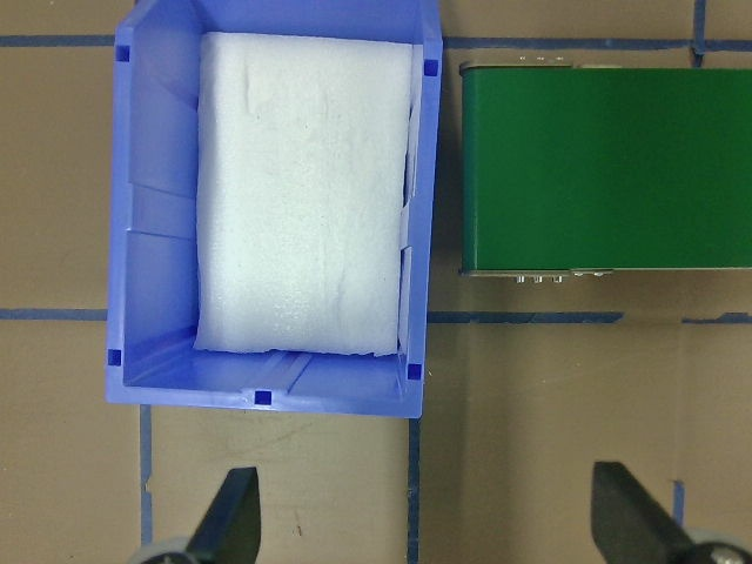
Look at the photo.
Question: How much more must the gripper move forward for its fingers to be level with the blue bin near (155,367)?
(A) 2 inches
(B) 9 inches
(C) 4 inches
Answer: B

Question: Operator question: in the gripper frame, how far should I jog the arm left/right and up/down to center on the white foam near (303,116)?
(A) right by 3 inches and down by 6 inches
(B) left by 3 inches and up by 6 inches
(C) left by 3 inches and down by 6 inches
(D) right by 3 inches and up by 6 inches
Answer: B

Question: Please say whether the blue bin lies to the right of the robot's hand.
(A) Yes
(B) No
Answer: B

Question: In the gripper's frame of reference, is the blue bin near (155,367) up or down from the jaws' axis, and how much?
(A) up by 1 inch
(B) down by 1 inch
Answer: B

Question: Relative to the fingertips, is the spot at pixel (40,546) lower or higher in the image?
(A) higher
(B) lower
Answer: B

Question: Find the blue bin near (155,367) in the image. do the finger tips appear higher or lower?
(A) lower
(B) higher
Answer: A

